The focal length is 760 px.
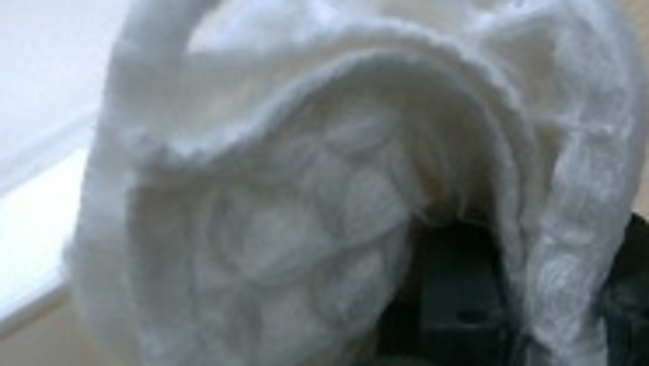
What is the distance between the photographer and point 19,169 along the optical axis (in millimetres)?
350

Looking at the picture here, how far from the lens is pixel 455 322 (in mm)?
75

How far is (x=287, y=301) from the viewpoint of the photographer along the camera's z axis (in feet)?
0.297

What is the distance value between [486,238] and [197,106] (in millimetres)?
37

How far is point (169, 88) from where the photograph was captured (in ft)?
0.286

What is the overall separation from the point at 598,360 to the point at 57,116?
1.020ft

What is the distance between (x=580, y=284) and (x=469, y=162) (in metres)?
0.019

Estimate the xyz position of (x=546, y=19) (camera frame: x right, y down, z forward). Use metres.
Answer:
(0.023, -0.017, 0.078)

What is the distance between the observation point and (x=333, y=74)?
0.083m

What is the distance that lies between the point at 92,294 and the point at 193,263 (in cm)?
1.4

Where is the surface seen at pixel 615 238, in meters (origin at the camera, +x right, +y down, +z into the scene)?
(0.033, 0.006, 0.081)

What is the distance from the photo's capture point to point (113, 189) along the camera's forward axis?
3.54 inches

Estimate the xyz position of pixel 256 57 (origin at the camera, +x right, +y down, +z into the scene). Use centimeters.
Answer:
(-0.7, -1.4, 8.6)

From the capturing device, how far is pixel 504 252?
0.087m

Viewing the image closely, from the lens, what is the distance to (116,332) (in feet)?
0.311

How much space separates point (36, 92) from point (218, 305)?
282 millimetres

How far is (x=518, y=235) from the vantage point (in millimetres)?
86

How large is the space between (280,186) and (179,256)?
1.4cm
